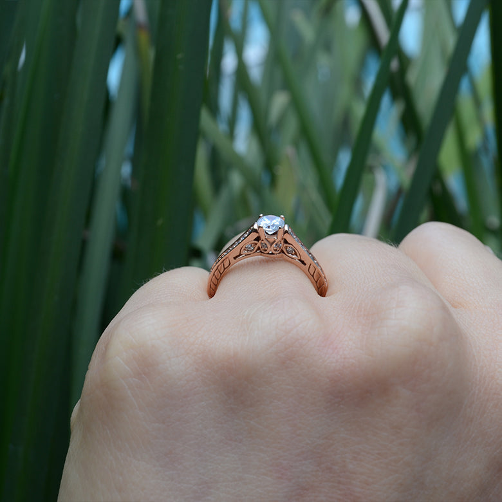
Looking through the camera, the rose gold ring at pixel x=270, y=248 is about 0.164 m away.
